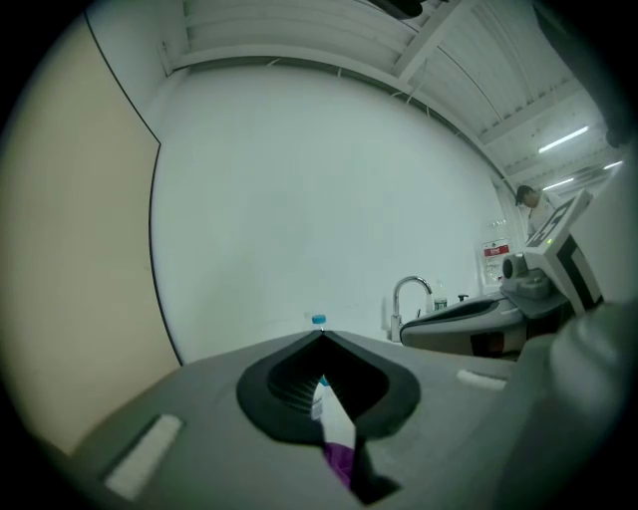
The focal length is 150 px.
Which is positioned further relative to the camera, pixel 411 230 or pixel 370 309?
pixel 411 230

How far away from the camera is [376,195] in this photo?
27.06 inches

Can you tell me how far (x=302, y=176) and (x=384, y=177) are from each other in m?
0.448

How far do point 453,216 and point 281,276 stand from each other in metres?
1.216

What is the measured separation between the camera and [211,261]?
18.13 inches

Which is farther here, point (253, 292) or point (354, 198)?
point (354, 198)

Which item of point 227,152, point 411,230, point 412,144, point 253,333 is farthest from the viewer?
point 412,144

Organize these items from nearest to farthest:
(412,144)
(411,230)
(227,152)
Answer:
(227,152), (411,230), (412,144)

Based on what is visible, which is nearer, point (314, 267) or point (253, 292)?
point (253, 292)

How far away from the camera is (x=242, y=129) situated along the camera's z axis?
56.1cm

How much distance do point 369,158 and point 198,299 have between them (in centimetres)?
101.5

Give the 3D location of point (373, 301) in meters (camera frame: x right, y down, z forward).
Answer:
(0.220, 0.191, 0.596)

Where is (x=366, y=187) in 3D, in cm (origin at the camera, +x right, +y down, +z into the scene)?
(22.2, -33.2, 67.8)

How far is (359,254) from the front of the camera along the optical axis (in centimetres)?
61.1

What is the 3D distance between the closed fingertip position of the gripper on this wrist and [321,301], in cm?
44.7

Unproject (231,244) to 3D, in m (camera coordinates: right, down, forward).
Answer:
(-0.316, -0.040, 0.488)

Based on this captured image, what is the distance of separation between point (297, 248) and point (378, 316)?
438mm

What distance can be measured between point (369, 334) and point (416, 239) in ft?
1.749

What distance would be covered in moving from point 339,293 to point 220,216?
0.535m

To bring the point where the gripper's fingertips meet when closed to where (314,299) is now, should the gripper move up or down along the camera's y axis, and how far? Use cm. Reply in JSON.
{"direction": "down", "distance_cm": 10.6}

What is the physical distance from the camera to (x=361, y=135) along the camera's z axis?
2.437ft

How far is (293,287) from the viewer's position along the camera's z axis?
0.524 m

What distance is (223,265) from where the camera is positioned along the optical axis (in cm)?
47.0

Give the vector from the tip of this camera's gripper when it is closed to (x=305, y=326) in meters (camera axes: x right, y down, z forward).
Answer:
(-0.063, 0.201, 0.400)

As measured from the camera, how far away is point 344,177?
2.147 feet

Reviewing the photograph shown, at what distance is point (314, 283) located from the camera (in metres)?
0.546

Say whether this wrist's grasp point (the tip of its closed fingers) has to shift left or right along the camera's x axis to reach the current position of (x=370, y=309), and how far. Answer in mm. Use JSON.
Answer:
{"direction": "right", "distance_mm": 197}
